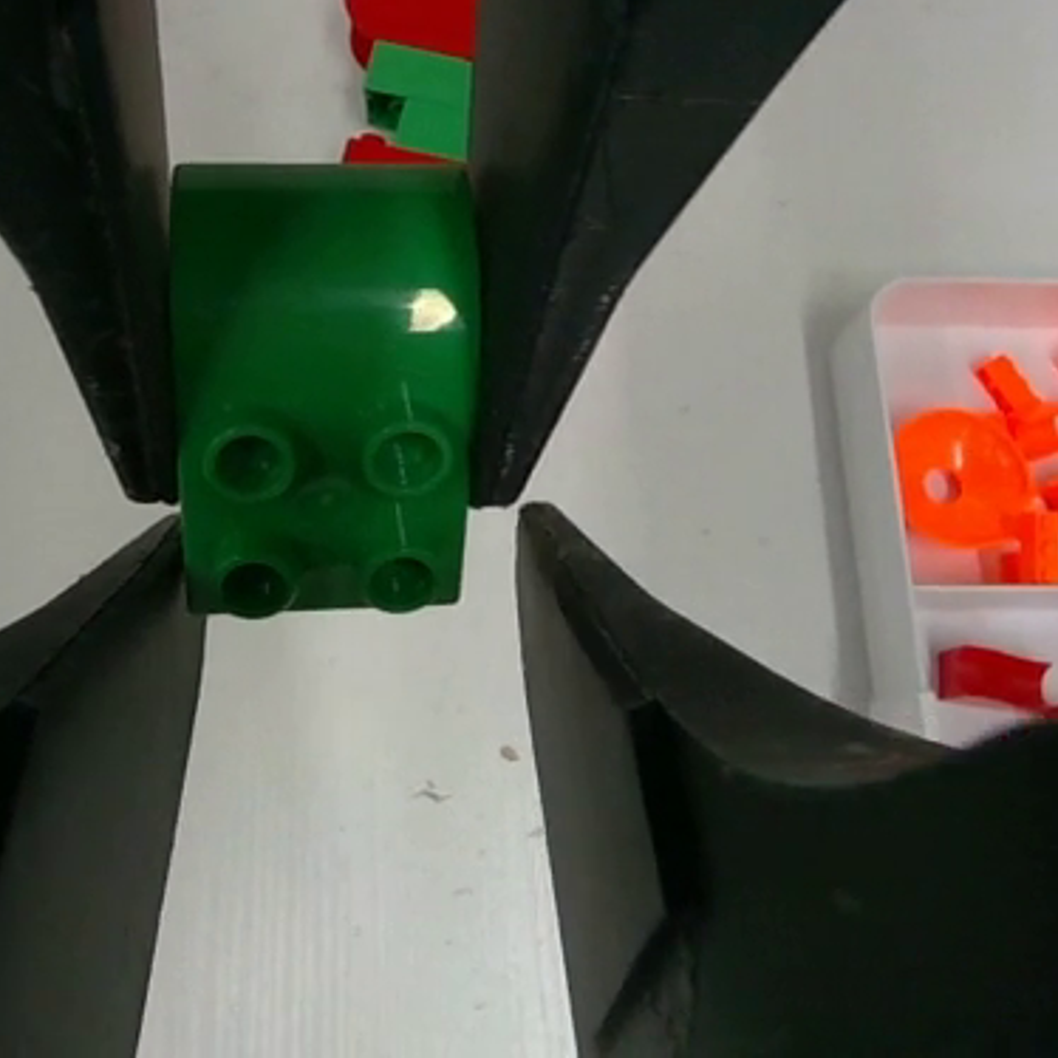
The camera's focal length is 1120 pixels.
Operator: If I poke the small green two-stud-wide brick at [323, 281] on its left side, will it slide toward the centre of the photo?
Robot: yes
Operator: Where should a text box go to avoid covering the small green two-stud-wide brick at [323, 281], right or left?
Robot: right
